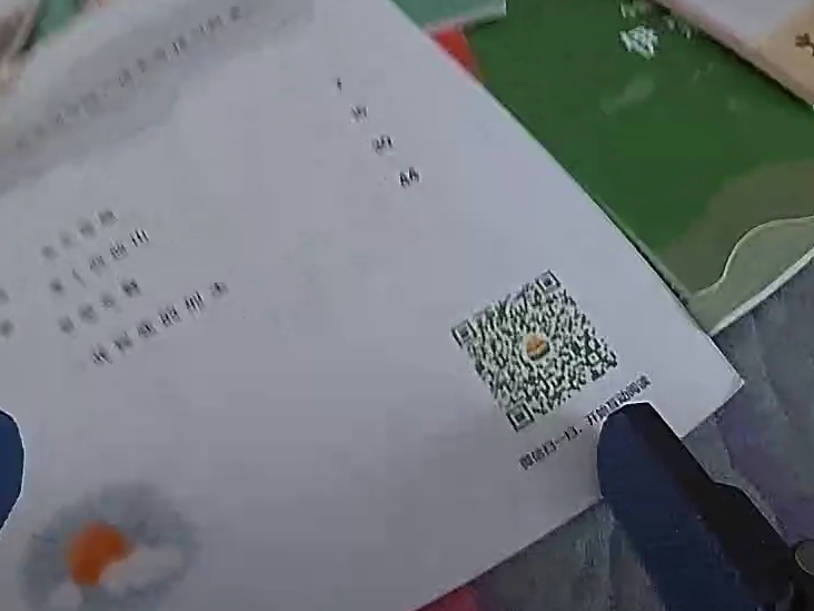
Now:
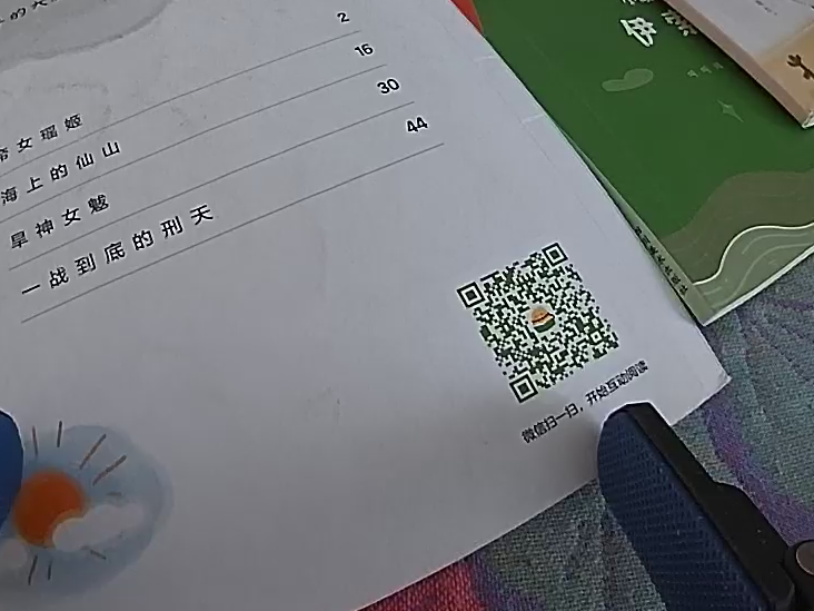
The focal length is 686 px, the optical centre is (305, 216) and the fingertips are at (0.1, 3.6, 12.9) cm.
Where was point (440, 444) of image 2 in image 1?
[442, 477]
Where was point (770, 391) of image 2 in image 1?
[790, 391]
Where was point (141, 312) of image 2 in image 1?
[172, 379]
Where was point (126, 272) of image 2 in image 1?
[157, 345]
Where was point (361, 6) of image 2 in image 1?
[356, 70]
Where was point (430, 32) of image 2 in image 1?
[422, 85]
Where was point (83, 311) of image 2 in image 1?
[123, 383]
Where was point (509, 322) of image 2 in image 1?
[503, 355]
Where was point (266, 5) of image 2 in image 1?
[269, 82]
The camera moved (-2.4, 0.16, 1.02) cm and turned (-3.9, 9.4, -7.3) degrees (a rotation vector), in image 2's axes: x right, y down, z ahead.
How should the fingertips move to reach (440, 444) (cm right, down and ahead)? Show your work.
Match in image 1: (442, 477)
Lens distortion: large, but it mostly cancels out here
Without the rotation = (442, 477) rotated by (3.9, -9.4, 7.3) degrees = (296, 429)
Disparity in x = 296 - 440 = -144 px
Pixels from centre = 296 - 305 = -9 px
Depth = (focal length * move right - pixels from centre * move ahead) / disparity = (686 * (-2.4) - (-9) * 1.02) / (-144) = (-1646.4 - (-9.18)) / (-144) = -1637.22 / (-144) = 11.4 cm
Right of the camera ~ 2.4 cm
Down from the camera ~ 4.0 cm
From the fingertips = (right, down, depth) - fingertips = (2.4, 4.0, 11.4) - (0.1, 3.6, 12.9) = (2.3, 0.4, -1.5) cm
Between the fingers? maybe
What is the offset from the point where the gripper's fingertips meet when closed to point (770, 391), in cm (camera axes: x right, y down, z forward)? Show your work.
Match in image 1: (790, 391)
Lens distortion: large, but it mostly cancels out here
Without the rotation = (790, 391) rotated by (3.9, -9.4, 7.3) degrees = (612, 376)
Disparity in x = 612 - 770 = -158 px
Pixels from centre = 612 - 305 = 307 px
Depth = (focal length * move right - pixels from centre * move ahead) / disparity = (686 * (-2.4) - 307 * 1.02) / (-158) = (-1646.4 - 313.14) / (-158) = -1959.54 / (-158) = 12.4 cm
Right of the camera ~ 10.4 cm
Down from the camera ~ 3.9 cm
From the fingertips = (right, down, depth) - fingertips = (10.4, 3.9, 12.4) - (0.1, 3.6, 12.9) = (10.3, 0.3, -0.5) cm
Between the fingers? no
